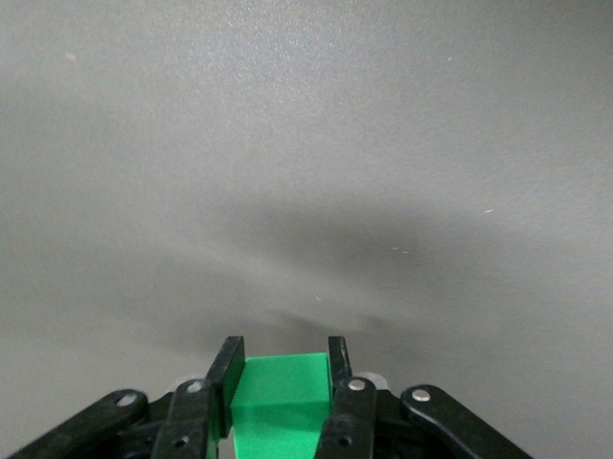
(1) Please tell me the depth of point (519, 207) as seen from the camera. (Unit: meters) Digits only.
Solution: 0.194
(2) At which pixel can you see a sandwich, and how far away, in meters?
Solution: Can't see any sandwich.
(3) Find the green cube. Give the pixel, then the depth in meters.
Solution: (281, 403), 0.119 m
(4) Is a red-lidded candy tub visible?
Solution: No.
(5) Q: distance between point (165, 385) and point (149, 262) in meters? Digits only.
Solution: 0.079
